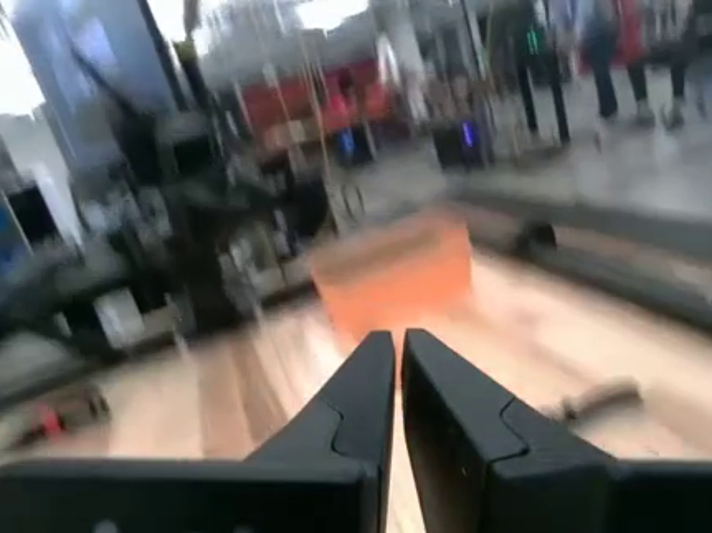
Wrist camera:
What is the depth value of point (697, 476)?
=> 3.5cm.
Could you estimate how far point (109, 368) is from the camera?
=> 70.5cm.
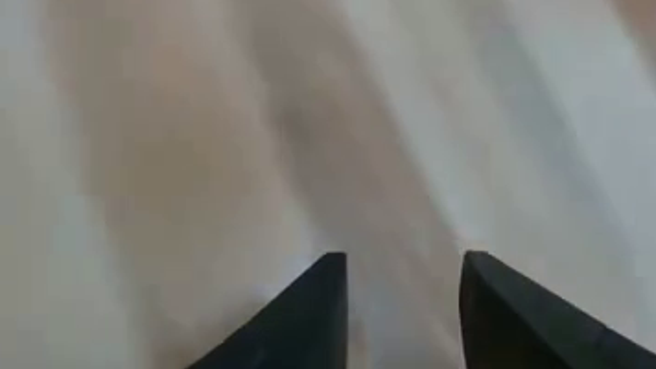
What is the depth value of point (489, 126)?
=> 16.5cm.
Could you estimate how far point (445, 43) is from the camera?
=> 16.9cm.
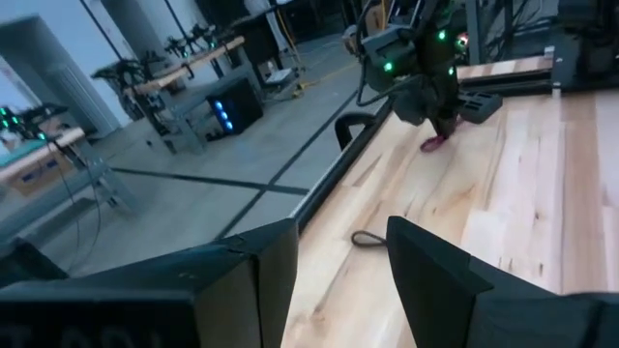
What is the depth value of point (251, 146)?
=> 315.4cm.
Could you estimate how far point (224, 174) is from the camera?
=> 284.7cm.
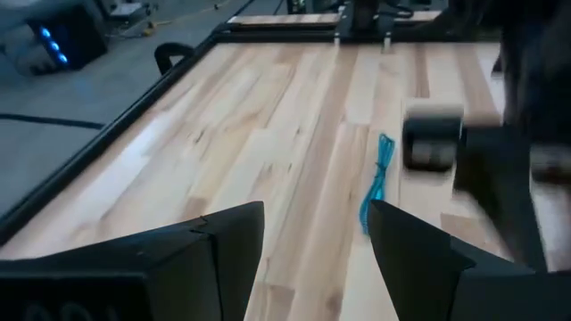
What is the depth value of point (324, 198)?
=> 34.8cm.
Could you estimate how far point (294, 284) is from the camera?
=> 27.7cm.
